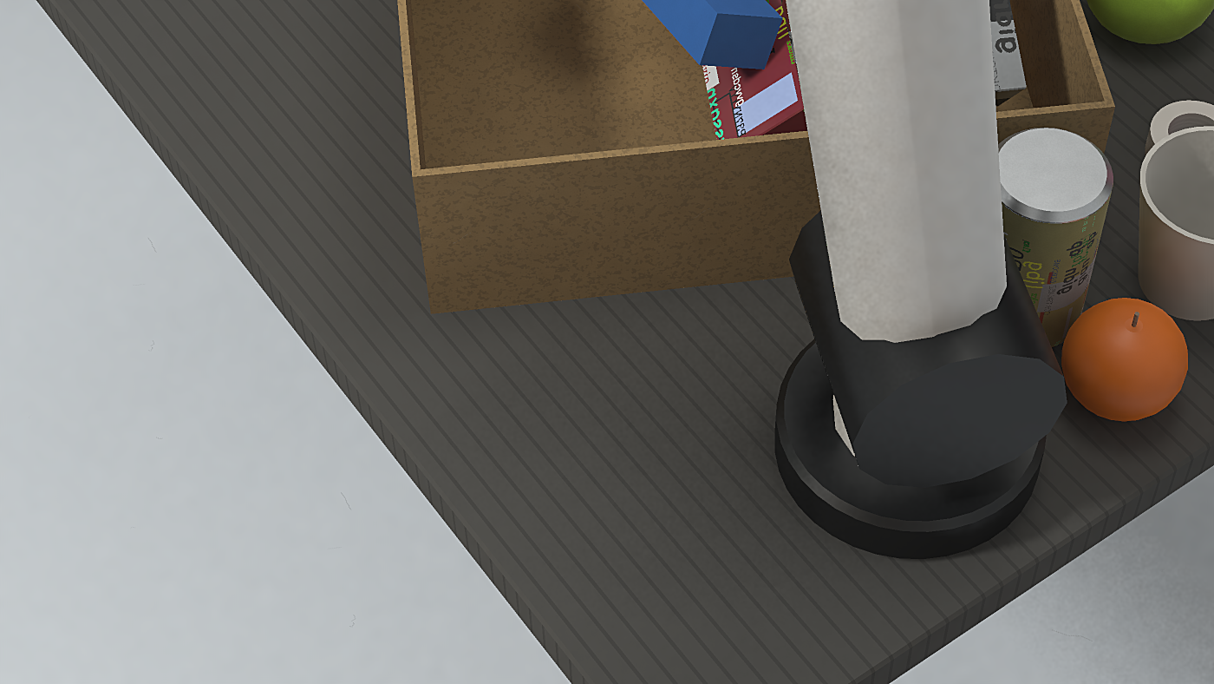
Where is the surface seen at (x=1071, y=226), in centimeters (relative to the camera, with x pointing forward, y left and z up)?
(118.4, -24.2, 6.0)

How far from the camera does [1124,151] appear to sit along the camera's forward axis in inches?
53.68

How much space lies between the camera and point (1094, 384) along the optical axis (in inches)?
47.68

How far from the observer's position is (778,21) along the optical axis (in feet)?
4.131

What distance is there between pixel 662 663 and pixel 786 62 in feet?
1.130

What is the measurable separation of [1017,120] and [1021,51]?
0.184 meters

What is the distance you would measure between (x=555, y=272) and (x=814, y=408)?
0.569 feet

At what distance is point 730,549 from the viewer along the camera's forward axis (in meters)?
1.203

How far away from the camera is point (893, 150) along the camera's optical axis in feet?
3.180

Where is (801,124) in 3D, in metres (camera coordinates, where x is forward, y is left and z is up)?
(1.252, -0.107, 0.120)

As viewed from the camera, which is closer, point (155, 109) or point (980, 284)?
point (980, 284)

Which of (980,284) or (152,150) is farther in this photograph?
(152,150)

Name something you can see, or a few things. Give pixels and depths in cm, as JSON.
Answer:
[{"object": "can", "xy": [1054, 218], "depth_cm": 117.9}]

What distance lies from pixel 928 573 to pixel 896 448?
102 millimetres

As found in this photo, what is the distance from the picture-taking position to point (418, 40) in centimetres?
142.6

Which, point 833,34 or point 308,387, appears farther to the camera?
point 308,387

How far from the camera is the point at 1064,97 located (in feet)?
4.292

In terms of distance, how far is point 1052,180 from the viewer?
3.909 feet
